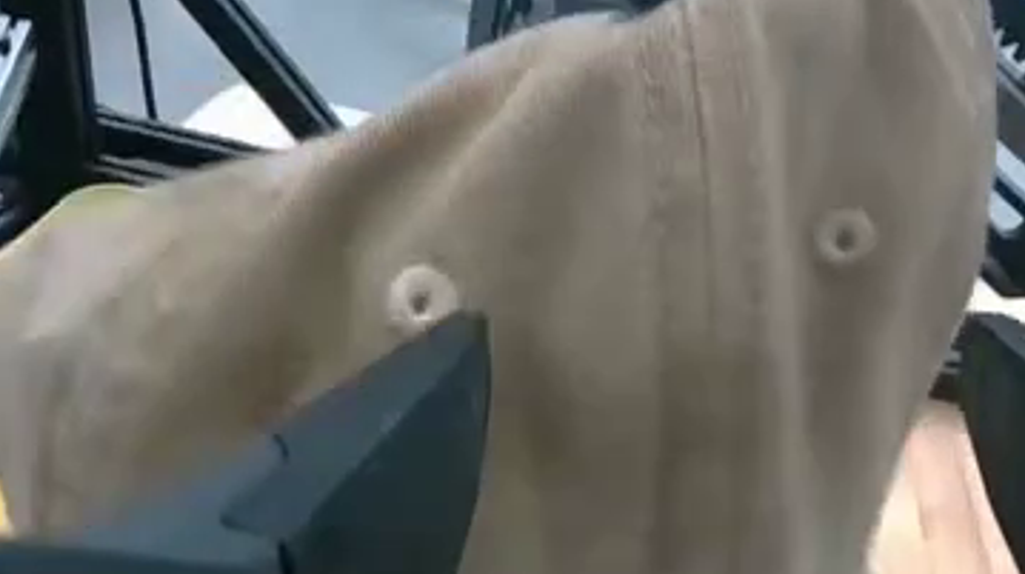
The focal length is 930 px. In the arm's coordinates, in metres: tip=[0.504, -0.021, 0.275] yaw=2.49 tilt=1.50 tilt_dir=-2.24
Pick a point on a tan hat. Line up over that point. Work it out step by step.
Tan hat: at (678, 184)
Where the gripper would land: (703, 409)
Error right in the image ≈ -0.008 m
Error up in the image ≈ 0.012 m
Image right, in the arm's axes = (cos(yaw), sin(yaw)) = (cos(2.49), sin(2.49)) = (-0.795, 0.606)
Image up, in the arm's axes = (-sin(yaw), cos(yaw)) = (-0.606, -0.795)
Move = error right * image right + error up * image up = -0.008 * (-0.795, 0.606) + 0.012 * (-0.606, -0.795) = (-0.001, -0.014) m
New position = tip + move = (0.504, -0.021) + (-0.001, -0.014) = (0.503, -0.035) m
Length of the move = sqrt((-0.001)^2 + (-0.014)^2) = 0.014 m
Lined up before the move (within 0.02 m)? 0.014 < 0.02, so yes
